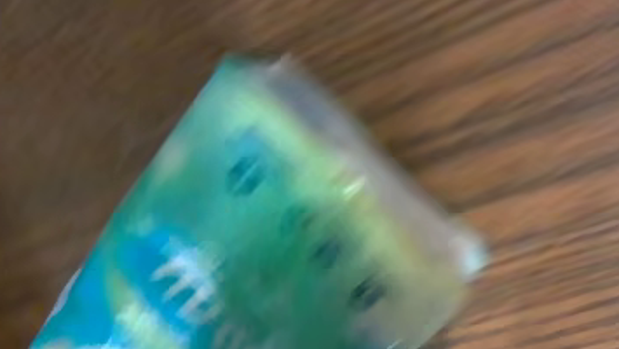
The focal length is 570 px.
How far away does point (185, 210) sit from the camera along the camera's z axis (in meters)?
0.091

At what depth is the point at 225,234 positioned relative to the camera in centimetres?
8.8

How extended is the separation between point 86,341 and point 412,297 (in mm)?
60

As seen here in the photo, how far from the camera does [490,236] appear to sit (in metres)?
0.102

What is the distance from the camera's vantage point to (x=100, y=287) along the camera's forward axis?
0.330 ft

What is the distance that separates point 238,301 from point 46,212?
0.077 m

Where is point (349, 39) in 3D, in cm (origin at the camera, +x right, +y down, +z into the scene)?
(0.7, -2.5, 10.5)

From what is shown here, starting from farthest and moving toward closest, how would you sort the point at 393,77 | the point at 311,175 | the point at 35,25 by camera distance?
the point at 35,25 → the point at 393,77 → the point at 311,175

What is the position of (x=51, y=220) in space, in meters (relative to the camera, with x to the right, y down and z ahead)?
(-0.064, 0.012, 0.142)

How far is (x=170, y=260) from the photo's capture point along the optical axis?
0.093 metres

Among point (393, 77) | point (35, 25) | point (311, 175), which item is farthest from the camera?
point (35, 25)

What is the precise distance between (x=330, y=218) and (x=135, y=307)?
0.129 feet

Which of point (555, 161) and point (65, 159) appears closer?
point (555, 161)

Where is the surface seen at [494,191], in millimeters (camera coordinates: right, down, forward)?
(33, 3, 100)

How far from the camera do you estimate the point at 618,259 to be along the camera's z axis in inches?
3.71

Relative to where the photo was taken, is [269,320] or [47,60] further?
[47,60]

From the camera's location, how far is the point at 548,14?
9.1cm

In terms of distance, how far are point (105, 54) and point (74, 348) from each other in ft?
0.204

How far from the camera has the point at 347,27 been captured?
104 mm

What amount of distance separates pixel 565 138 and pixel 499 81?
0.015 meters

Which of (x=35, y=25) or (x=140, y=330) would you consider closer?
(x=140, y=330)

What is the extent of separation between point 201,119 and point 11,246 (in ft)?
0.294

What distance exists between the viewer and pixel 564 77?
9.2 cm
